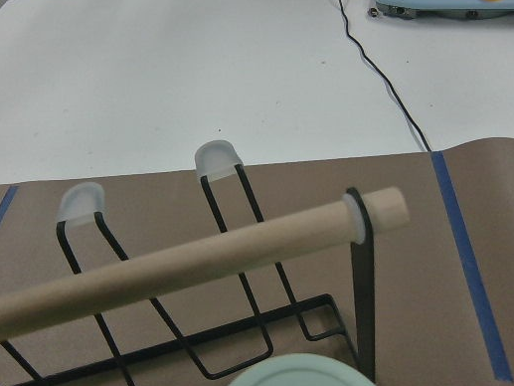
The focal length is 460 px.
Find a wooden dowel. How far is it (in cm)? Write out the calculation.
Position in the image: (68, 298)
Edge pixels: (144, 256), (155, 296)
Apparent size = √((155 - 144)² + (296 - 256)²) = 41 px
True size ≈ 1.3 cm
Depth = focal length · true size / apparent size = 460 · 1.3 / 41 = 14.6 cm
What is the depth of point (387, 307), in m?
0.315
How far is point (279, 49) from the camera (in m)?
0.752
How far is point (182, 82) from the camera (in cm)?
73.0
